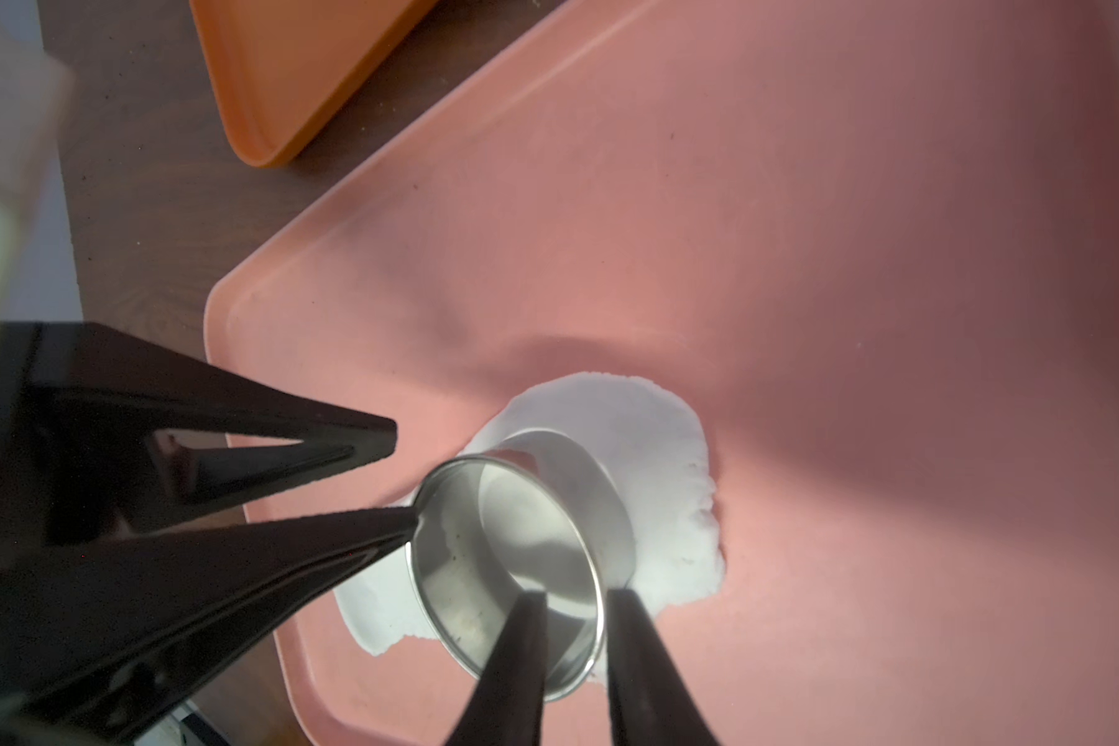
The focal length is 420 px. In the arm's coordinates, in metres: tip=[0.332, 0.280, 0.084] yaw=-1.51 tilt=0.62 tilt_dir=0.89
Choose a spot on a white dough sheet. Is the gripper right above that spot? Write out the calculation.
White dough sheet: at (634, 426)
Going straight down, the gripper lands at: (622, 524)
Error right in the image: about 0.001 m
Error up in the image: about 0.030 m
Image right, in the arm's axes = (cos(yaw), sin(yaw)) = (cos(-1.51), sin(-1.51)) = (0.061, -0.998)
Image up, in the arm's axes = (-sin(yaw), cos(yaw)) = (0.998, 0.061)
Move = error right * image right + error up * image up = 0.001 * (0.061, -0.998) + 0.030 * (0.998, 0.061) = (0.030, 0.001) m
Target = tip + move = (0.332, 0.280) + (0.030, 0.001) = (0.362, 0.281) m
Length of the move = sqrt(0.030^2 + 0.001^2) = 0.030 m
Lined up (within 0.02 m)? 0.030 >= 0.02, so no
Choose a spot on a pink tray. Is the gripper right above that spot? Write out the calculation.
Pink tray: at (796, 208)
Going straight down, the gripper lands at: (622, 524)
Error right in the image: about 0.048 m
Error up in the image: about 0.093 m
Image right, in the arm's axes = (cos(yaw), sin(yaw)) = (cos(-1.51), sin(-1.51)) = (0.061, -0.998)
Image up, in the arm's axes = (-sin(yaw), cos(yaw)) = (0.998, 0.061)
Move = error right * image right + error up * image up = 0.048 * (0.061, -0.998) + 0.093 * (0.998, 0.061) = (0.096, -0.042) m
Target = tip + move = (0.332, 0.280) + (0.096, -0.042) = (0.428, 0.238) m
Length of the move = sqrt(0.096^2 + (-0.042)^2) = 0.105 m
Lined up (within 0.02 m)? 0.105 >= 0.02, so no
